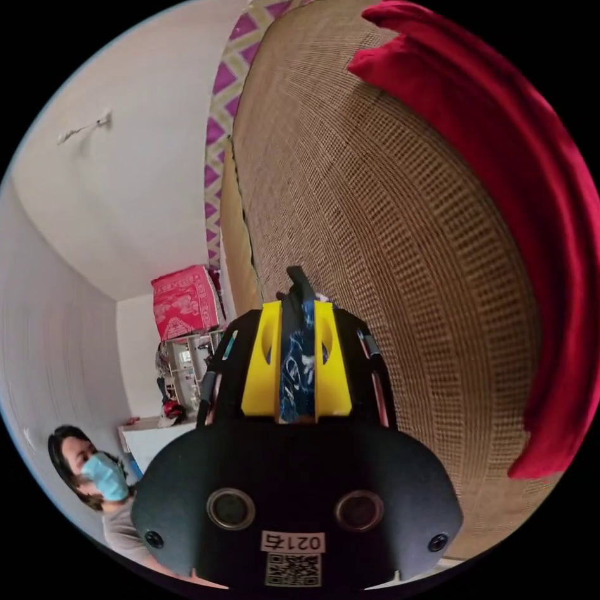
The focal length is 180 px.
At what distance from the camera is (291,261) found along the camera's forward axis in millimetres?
312

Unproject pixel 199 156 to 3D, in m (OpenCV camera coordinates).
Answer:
(-0.757, -1.074, 0.960)

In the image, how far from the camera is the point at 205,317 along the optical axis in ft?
7.509

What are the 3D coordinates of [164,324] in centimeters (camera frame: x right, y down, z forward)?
(-194.3, 33.3, 211.7)

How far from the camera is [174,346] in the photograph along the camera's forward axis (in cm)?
236.8

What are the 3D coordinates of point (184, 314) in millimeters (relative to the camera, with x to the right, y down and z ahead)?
(-1631, 198, 2219)

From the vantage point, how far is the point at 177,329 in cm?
216.4

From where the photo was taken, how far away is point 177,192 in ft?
3.832

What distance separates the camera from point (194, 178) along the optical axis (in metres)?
1.126

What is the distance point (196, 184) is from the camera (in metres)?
1.187

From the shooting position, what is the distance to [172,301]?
2.200 meters

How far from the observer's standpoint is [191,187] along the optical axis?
3.891ft
